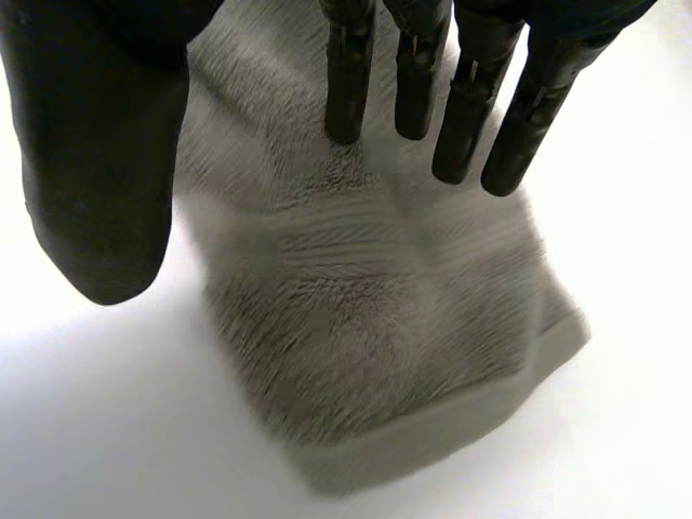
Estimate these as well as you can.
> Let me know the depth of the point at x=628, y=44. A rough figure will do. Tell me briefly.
The depth is 460 millimeters.
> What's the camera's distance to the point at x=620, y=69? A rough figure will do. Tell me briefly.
Maybe 433 millimeters.
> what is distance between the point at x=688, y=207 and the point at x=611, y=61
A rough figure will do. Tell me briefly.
That's roughly 167 millimeters.
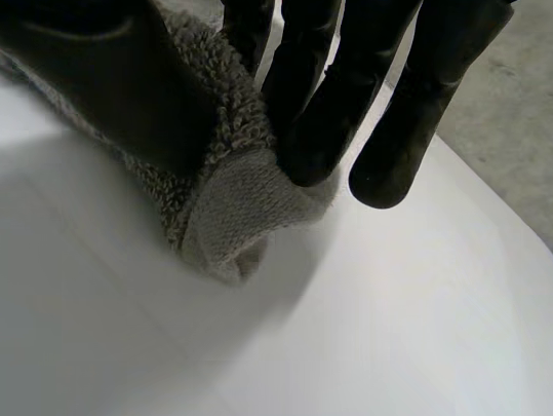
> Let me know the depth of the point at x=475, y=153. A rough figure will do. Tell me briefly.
The depth is 561 millimeters.
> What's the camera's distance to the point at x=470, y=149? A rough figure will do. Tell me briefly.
Maybe 561 millimeters.
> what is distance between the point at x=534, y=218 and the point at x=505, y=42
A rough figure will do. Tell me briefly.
That's roughly 232 millimeters.
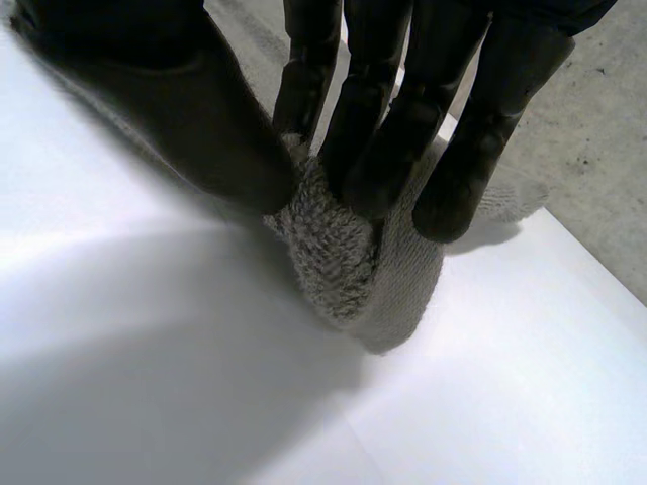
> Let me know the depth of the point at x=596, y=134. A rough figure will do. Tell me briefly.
The depth is 522 millimeters.
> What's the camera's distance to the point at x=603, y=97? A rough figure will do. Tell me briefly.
Maybe 514 millimeters.
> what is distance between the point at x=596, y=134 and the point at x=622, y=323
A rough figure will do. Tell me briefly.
That's roughly 260 millimeters.
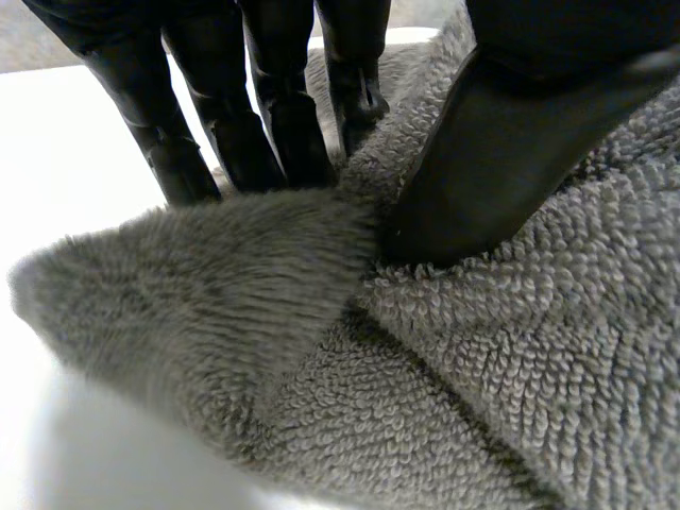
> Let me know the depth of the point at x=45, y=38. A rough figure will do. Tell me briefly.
The depth is 549 millimeters.
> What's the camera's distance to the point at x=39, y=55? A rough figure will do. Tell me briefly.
Maybe 552 millimeters.
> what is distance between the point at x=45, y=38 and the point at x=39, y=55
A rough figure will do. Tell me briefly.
That's roughly 23 millimeters.
